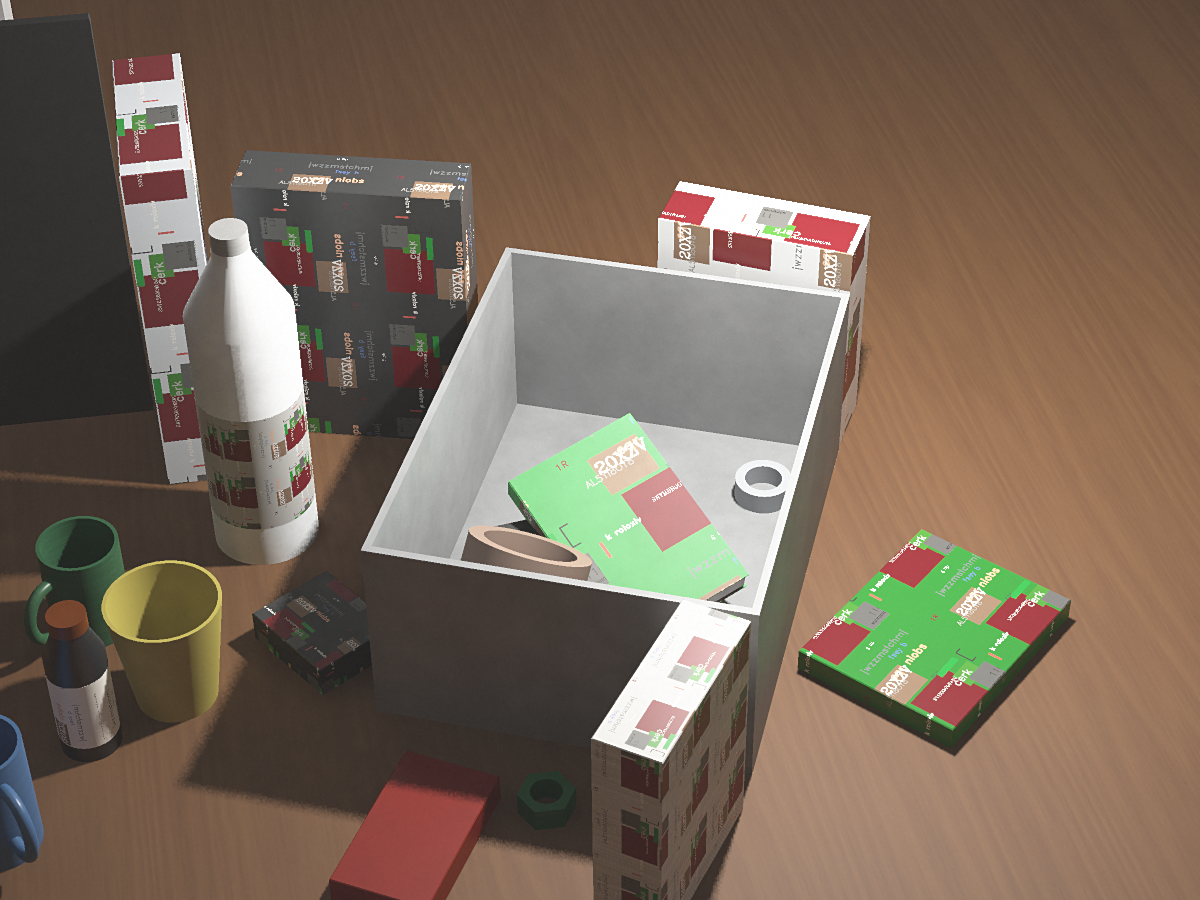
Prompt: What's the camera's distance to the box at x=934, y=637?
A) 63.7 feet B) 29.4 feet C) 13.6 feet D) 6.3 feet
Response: D

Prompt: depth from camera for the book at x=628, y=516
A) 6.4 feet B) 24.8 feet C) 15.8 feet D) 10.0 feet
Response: A

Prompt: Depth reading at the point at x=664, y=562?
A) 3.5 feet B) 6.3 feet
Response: B

